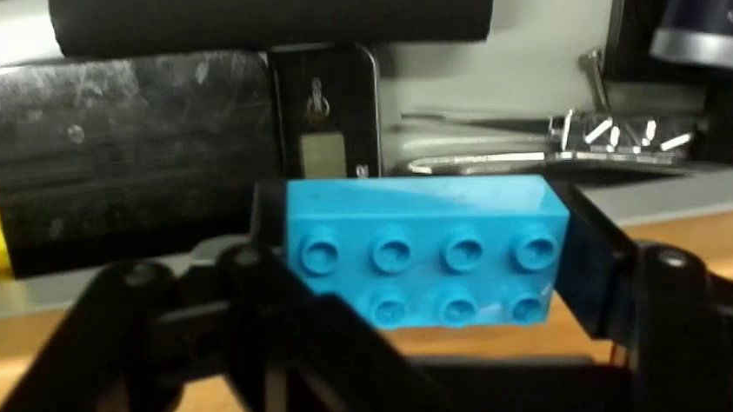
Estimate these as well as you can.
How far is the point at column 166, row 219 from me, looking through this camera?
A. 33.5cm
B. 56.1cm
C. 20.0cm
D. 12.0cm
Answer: A.
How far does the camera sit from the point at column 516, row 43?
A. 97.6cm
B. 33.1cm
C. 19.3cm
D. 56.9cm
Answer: B.
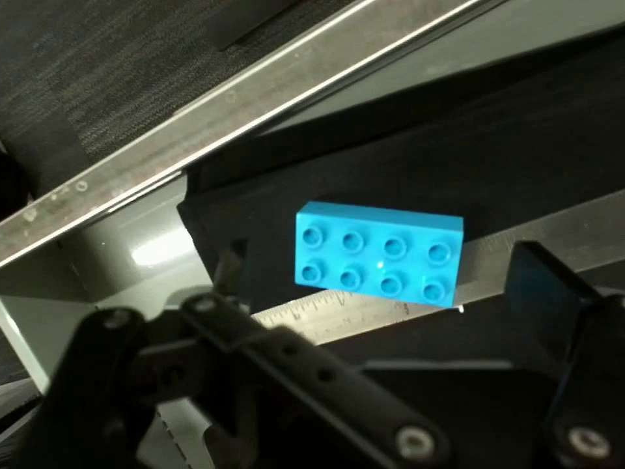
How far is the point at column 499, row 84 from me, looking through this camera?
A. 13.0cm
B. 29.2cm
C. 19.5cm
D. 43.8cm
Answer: C.
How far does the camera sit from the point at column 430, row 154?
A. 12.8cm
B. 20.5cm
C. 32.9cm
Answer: B.
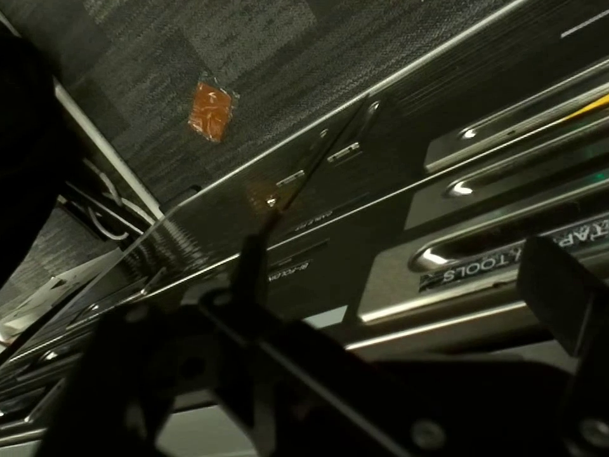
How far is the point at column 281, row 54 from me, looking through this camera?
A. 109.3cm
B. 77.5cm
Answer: A.
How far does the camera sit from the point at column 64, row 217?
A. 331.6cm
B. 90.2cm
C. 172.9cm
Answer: C.
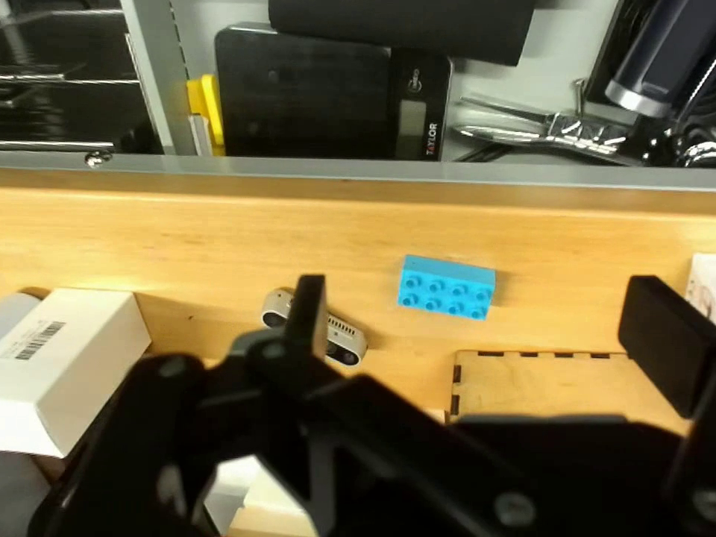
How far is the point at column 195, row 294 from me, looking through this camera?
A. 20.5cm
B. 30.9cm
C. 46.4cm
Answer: C.
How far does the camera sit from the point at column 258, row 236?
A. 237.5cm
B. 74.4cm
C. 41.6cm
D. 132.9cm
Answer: C.
